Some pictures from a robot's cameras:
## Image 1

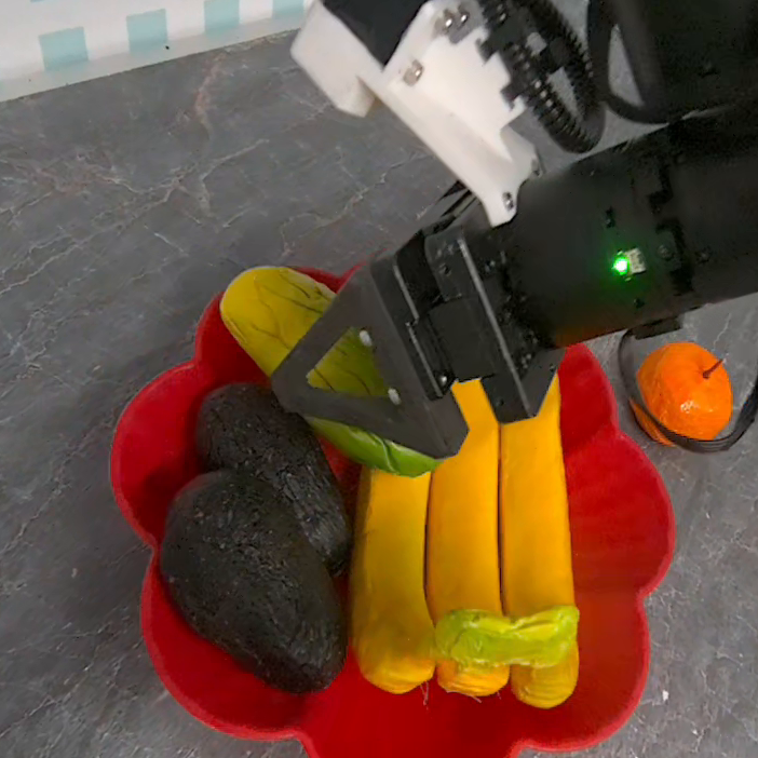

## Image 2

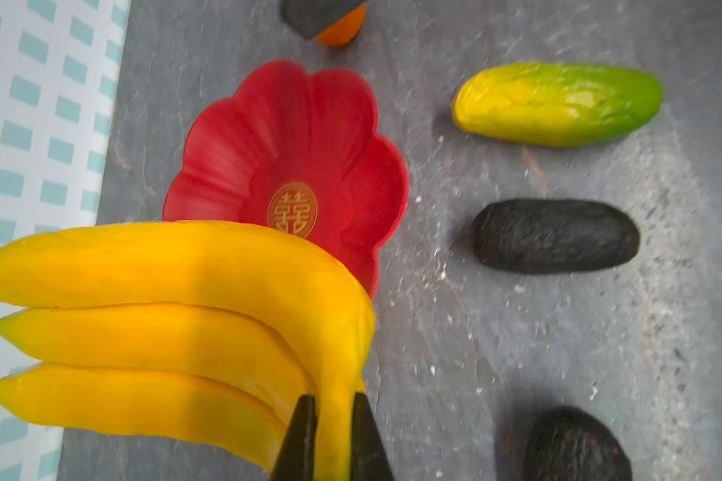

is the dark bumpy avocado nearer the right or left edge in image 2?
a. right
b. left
a
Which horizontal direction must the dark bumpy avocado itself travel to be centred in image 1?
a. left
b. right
b
